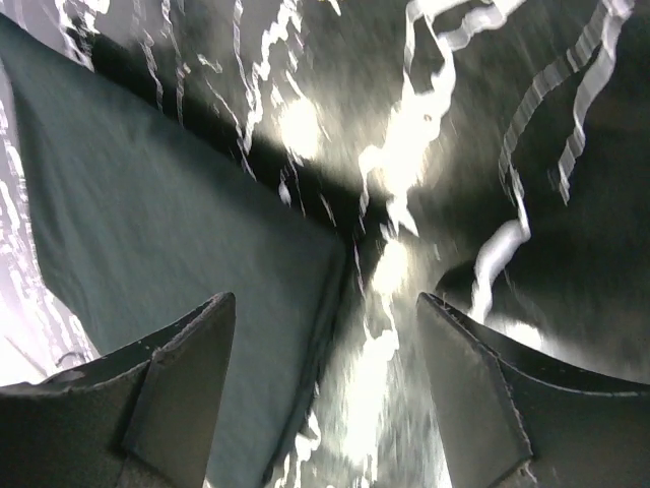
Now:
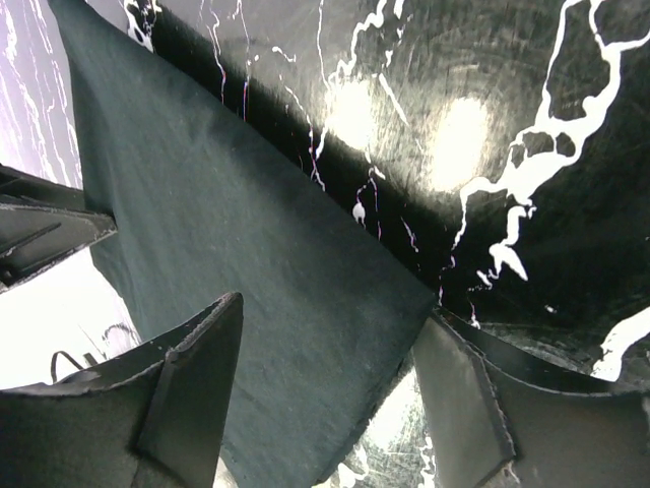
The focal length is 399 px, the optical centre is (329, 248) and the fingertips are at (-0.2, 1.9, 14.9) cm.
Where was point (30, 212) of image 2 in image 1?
out of view
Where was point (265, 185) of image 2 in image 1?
[199, 175]
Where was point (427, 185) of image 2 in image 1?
[335, 166]
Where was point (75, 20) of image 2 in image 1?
[15, 46]
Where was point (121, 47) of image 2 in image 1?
[60, 67]
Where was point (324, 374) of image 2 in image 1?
[266, 338]
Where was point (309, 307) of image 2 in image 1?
[247, 277]
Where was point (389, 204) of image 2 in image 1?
[308, 185]
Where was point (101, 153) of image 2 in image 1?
[45, 170]
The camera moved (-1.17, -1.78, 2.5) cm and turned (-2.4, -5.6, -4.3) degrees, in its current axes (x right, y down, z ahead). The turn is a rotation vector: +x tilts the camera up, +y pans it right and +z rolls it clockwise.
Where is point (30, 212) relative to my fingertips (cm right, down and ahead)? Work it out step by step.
In image 1: out of view, so can't triangulate
Depth ~ 26.4 cm
Right of the camera ~ -20.0 cm
Down from the camera ~ -2.4 cm
From the fingertips = (right, down, depth) - fingertips = (-20.0, -2.4, 26.4) - (-0.2, 1.9, 14.9) = (-19.8, -4.3, 11.5) cm
Between the fingers? no
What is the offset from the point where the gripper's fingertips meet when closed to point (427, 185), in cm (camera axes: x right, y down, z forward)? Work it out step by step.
In image 1: (335, 166)
Lens distortion: small
Corrected for the turn = (335, 166) rotated by (2.4, 5.6, 4.3) degrees = (381, 150)
Shift in x = 381 - 427 = -46 px
Pixels from centre = 381 - 329 = 52 px
Depth = (focal length * move right - pixels from centre * move ahead) / shift = (399 * (-1.17) - 52 * 2.5) / (-46) = (-466.83 - 130) / (-46) = -596.83 / (-46) = 13.0 cm
Right of the camera = (x - centre x) * depth / focal length = (427 - 329) * 13.0 / 399 = 3.2 cm
Down from the camera = (y - centre y) * depth / focal length = (185 - 248) * 13.0 / 399 = -2.1 cm
From the fingertips = (right, down, depth) - fingertips = (3.2, -2.1, 13.0) - (-0.2, 1.9, 14.9) = (3.4, -4.0, -1.9) cm
Between the fingers? no
